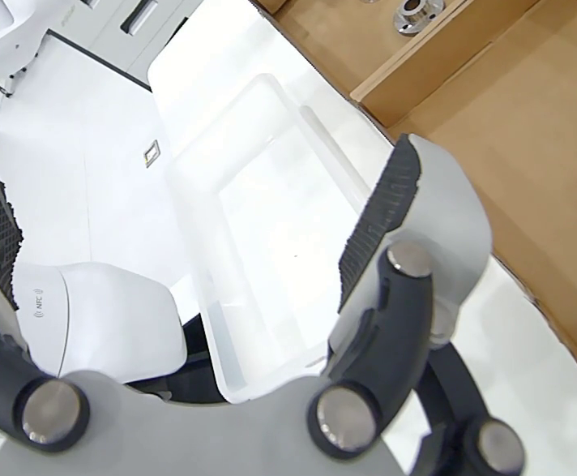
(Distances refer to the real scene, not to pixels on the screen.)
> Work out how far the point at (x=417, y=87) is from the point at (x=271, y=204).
~22.0 cm.
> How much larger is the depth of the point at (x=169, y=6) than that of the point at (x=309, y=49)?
~45.6 cm.
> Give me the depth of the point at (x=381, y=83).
~38.5 cm.
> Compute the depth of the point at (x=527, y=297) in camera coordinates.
~35.0 cm.
